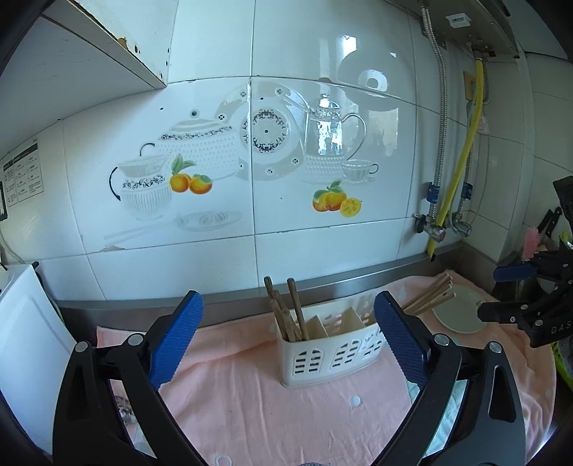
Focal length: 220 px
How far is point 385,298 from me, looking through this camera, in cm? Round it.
Close to 10 centimeters.

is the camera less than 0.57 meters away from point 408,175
yep

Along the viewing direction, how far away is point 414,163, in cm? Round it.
That's 39 centimeters.

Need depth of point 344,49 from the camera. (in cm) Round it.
The depth is 27 centimeters.

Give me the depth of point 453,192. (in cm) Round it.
Point 453,192 sits about 42 centimeters away.

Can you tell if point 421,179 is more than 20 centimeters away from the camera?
yep

